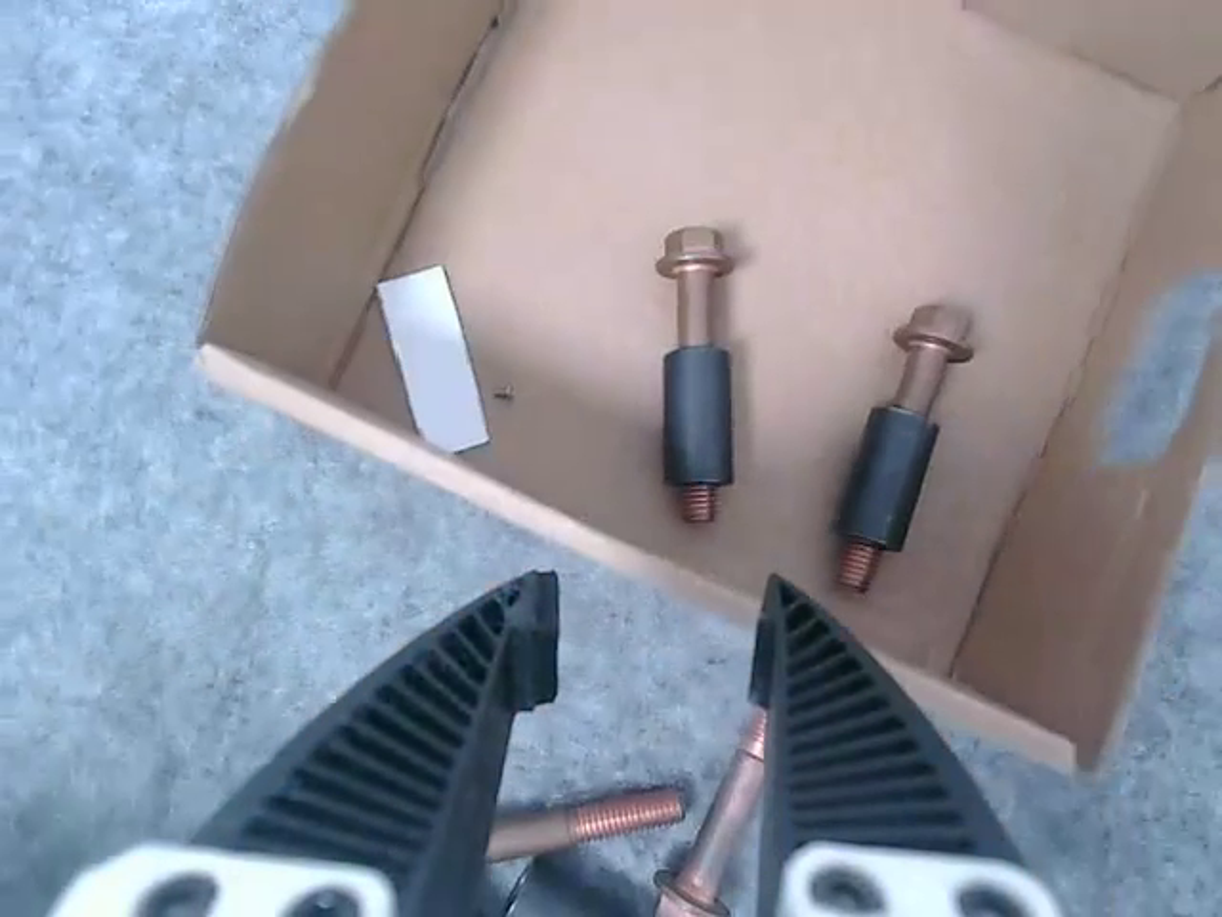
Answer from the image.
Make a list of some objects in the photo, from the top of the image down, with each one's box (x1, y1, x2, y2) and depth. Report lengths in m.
1. cardboard box: [200, 0, 1222, 768], 0.238 m
2. copper bolt: [657, 225, 733, 523], 0.223 m
3. white paper strip: [378, 266, 489, 453], 0.231 m
4. copper bolt: [836, 304, 974, 592], 0.220 m
5. black rubber sleeve: [663, 346, 733, 485], 0.218 m
6. black rubber sleeve: [834, 405, 939, 552], 0.214 m
7. copper bolt: [655, 711, 768, 917], 0.209 m
8. copper bolt: [487, 787, 685, 862], 0.214 m

